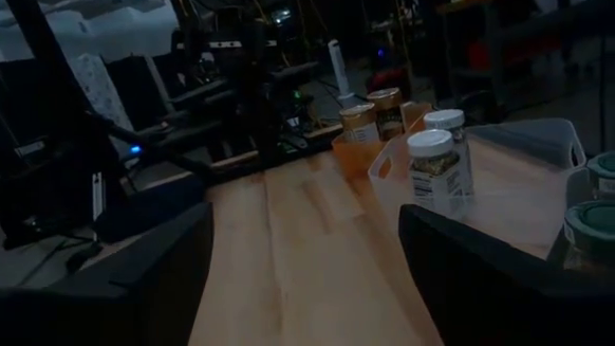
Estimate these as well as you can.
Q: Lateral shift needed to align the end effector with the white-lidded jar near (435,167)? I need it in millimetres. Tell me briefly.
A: About 147 mm right, I think.
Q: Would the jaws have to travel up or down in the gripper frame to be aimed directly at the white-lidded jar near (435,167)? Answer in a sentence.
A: Go down.
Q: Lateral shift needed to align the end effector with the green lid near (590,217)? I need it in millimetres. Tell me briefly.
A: About 161 mm right, I think.
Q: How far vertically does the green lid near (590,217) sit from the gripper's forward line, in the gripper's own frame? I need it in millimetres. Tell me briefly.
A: 41 mm down in the wrist view.
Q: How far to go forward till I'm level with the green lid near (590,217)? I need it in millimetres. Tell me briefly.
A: 70 mm along the approach axis.
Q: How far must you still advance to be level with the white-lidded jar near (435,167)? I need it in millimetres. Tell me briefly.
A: Around 227 mm to go.
